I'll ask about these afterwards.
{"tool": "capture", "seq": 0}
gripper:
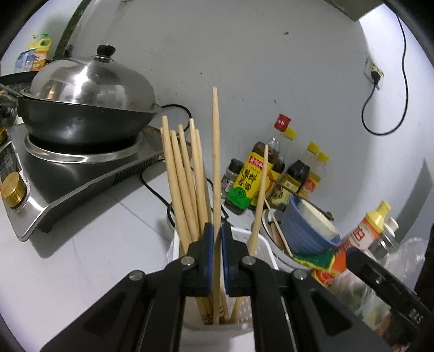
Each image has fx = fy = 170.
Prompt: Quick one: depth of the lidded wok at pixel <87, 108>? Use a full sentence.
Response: The estimated depth of the lidded wok at pixel <87, 108> from the camera is 14.2 cm.

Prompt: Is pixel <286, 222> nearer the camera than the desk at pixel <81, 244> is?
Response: no

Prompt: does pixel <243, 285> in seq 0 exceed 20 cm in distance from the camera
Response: no

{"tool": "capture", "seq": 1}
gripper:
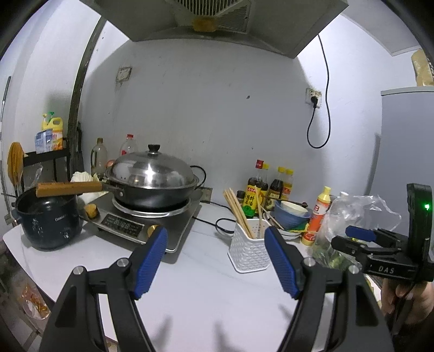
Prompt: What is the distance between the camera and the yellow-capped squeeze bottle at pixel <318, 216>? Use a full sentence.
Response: The camera sees the yellow-capped squeeze bottle at pixel <318, 216> at a depth of 51.7 cm.

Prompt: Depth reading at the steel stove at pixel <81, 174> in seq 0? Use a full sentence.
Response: Relative to the camera, the steel stove at pixel <81, 174> in seq 0 sits at a depth of 17.3 cm.

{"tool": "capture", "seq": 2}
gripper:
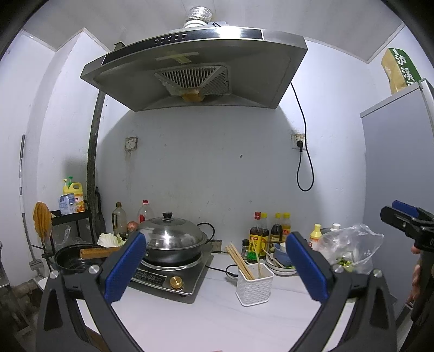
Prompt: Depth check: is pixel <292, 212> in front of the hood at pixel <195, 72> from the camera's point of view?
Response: no

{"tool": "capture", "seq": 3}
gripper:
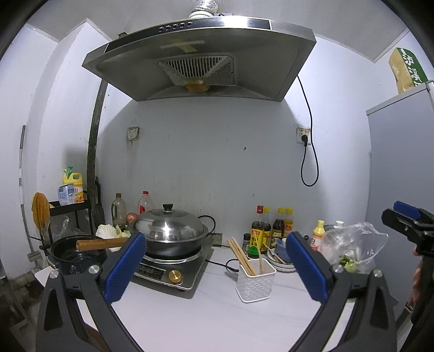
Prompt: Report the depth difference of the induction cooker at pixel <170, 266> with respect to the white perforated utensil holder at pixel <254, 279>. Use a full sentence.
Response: The depth of the induction cooker at pixel <170, 266> exceeds that of the white perforated utensil holder at pixel <254, 279> by 8.9 cm.

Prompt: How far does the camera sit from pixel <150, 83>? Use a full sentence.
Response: The depth at pixel <150, 83> is 74.6 cm.

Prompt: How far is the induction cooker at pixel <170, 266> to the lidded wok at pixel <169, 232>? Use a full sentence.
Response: Going straight from the induction cooker at pixel <170, 266> to the lidded wok at pixel <169, 232> covers 12.2 cm.

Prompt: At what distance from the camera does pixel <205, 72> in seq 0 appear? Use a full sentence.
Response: Seen from the camera, pixel <205, 72> in seq 0 lies at a depth of 40.8 cm.

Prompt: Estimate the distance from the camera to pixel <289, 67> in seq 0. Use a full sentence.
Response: In camera coordinates, pixel <289, 67> in seq 0 has a depth of 35.4 cm.

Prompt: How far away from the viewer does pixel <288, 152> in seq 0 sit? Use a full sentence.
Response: Pixel <288, 152> in seq 0 is at a depth of 45.2 cm.

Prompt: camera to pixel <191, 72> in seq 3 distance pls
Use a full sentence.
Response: The distance between the lens and pixel <191, 72> in seq 3 is 63.7 cm.

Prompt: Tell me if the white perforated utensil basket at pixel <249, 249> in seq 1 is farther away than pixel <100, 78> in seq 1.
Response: no

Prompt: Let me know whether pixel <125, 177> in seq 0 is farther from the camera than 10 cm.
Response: yes

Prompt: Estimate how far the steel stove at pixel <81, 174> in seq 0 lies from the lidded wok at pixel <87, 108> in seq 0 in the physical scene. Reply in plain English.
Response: Straight-line distance, the lidded wok at pixel <87, 108> in seq 0 to the steel stove at pixel <81, 174> in seq 0: 8.7 cm.

